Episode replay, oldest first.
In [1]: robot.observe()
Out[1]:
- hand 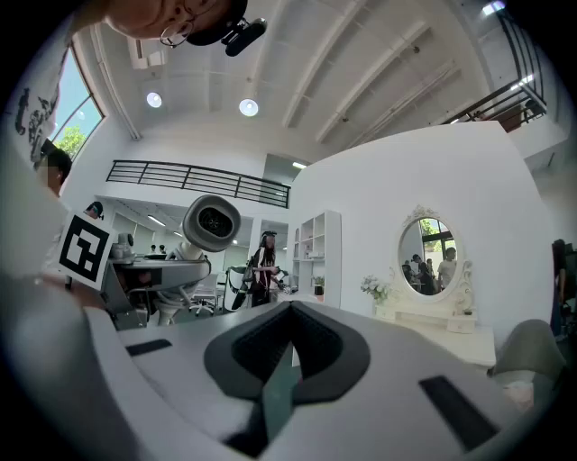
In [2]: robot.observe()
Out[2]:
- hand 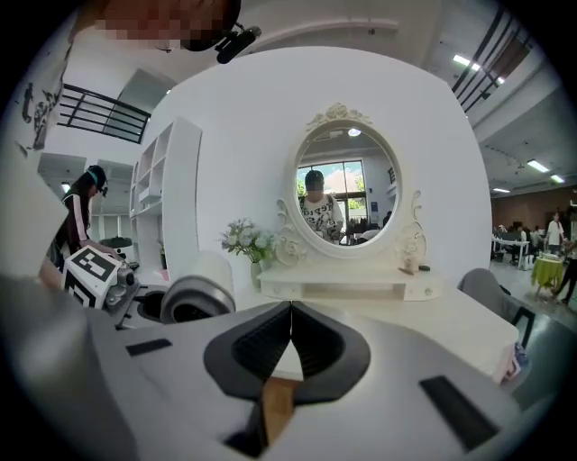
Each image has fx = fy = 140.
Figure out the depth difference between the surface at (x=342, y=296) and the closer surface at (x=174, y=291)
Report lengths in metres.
0.40 meters
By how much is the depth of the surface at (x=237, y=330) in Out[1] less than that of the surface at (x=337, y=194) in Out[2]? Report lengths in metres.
0.52 meters
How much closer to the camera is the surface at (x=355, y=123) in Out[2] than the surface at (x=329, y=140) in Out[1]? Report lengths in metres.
4.37 meters
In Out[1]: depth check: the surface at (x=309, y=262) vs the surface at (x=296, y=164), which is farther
The surface at (x=296, y=164)
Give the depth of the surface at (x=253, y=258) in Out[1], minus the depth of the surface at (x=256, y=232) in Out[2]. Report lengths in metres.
1.38 meters
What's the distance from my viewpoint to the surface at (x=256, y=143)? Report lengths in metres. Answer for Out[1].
4.18 meters
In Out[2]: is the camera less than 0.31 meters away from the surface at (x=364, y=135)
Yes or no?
No
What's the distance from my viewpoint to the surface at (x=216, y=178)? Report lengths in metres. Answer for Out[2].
0.77 meters
